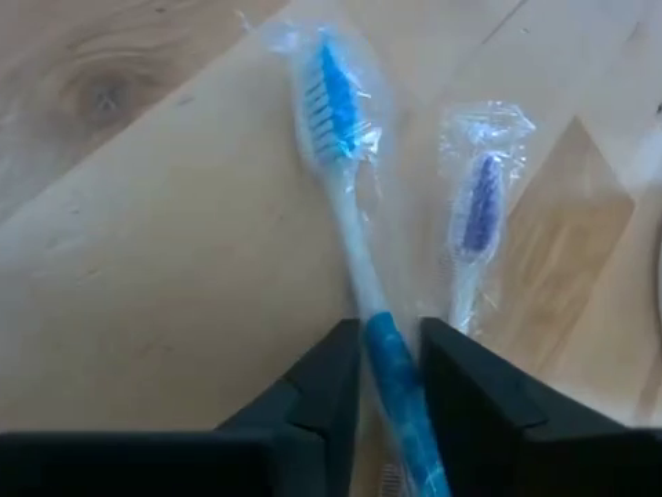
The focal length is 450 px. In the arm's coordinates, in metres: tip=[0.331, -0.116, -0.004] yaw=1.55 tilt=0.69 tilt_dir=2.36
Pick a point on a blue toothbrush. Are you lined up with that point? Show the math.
Blue toothbrush: at (352, 220)
Spot straight below the gripper: (390, 330)
Offset right in the image ≈ -0.010 m
Offset up in the image ≈ 0.027 m
Image right, in the arm's axes = (cos(yaw), sin(yaw)) = (cos(1.55), sin(1.55)) = (0.021, 1.000)
Image up, in the arm's axes = (-sin(yaw), cos(yaw)) = (-1.000, 0.021)
Move = offset right × image right + offset up × image up = -0.010 × (0.021, 1.000) + 0.027 × (-1.000, 0.021) = (-0.027, -0.009) m
Goal = tip + move = (0.331, -0.116) + (-0.027, -0.009) = (0.304, -0.125) m
Length of the move = √((-0.027)² + (-0.009)²) = 0.028 m
Lined up (within 0.02 m)? 0.028 ≥ 0.02, so no
